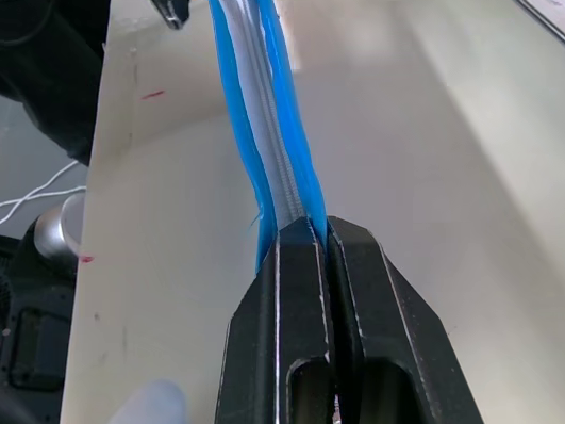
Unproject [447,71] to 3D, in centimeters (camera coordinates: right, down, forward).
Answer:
(7.4, -6.3, 18.8)

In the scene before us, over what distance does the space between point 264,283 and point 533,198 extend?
4.95 inches

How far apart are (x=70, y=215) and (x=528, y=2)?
388mm

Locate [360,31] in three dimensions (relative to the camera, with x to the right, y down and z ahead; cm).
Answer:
(4.1, -9.5, 21.8)

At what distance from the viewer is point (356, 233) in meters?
0.080

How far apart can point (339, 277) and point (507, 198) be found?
11.1 cm

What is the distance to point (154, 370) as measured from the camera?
0.170m

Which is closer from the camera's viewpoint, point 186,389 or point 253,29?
point 253,29

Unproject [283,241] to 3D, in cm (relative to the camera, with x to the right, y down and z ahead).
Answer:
(0.0, 0.5, 7.6)

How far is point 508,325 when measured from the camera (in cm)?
13.5

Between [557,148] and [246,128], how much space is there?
0.122 meters

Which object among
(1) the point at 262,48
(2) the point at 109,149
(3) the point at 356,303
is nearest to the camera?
(3) the point at 356,303

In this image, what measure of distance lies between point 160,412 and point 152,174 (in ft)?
0.389

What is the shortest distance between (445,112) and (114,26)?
0.256 metres

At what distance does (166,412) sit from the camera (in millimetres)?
159

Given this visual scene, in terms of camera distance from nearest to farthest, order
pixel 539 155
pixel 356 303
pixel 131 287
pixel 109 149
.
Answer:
1. pixel 356 303
2. pixel 539 155
3. pixel 131 287
4. pixel 109 149

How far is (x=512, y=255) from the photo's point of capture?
0.143 metres

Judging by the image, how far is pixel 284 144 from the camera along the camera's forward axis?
4.13 inches

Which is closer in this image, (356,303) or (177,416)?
(356,303)

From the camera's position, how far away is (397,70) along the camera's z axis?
0.196 meters

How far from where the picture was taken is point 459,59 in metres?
0.189

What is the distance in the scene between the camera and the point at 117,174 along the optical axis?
0.765 ft
